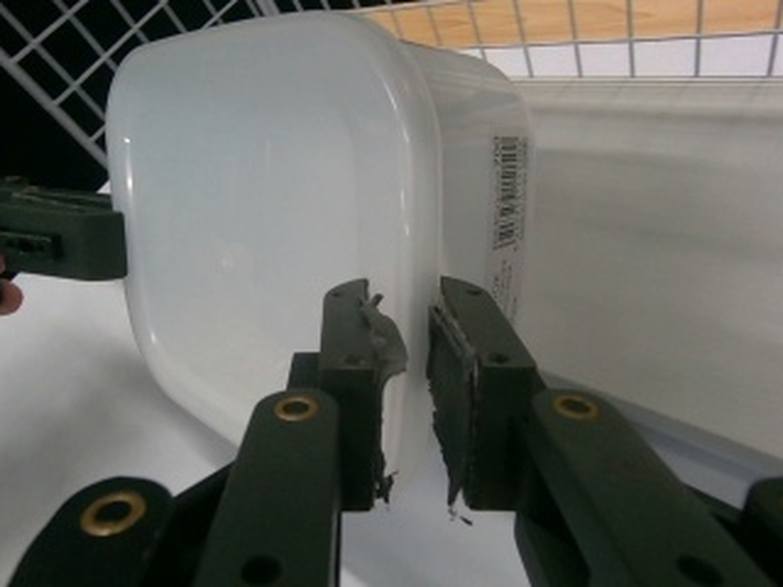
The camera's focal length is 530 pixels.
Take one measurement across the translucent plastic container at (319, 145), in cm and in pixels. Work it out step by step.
Real span ≈ 14.2 cm
Edges: (114, 186), (516, 282)
Span in pixels = sqrt((516 - 114)^2 + (282 - 186)^2) = 413 px
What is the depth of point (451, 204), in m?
0.129
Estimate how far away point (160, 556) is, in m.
0.050
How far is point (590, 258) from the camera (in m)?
0.197
